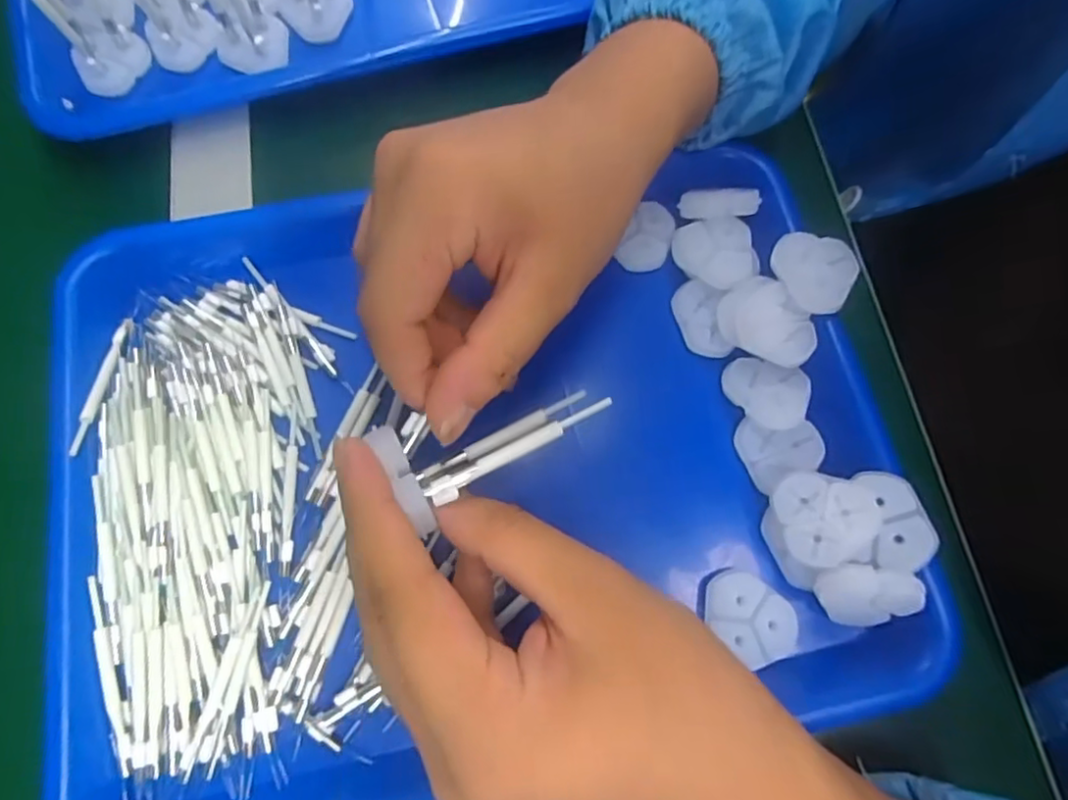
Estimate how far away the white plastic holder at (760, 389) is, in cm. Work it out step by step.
Edges: (723, 392), (811, 392)
Real size: about 3.9 cm
Size in pixels = 811 - 723 = 88 px
Focal length: about 620 px
Depth = focal length * real size / size in pixels = 620 * 3.9 / 88 = 27.5 cm
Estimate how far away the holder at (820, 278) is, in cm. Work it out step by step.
Edges: (771, 269), (860, 269)
Real size: about 4.0 cm
Size in pixels = 860 - 771 = 89 px
Depth = focal length * real size / size in pixels = 620 * 4.0 / 89 = 27.9 cm
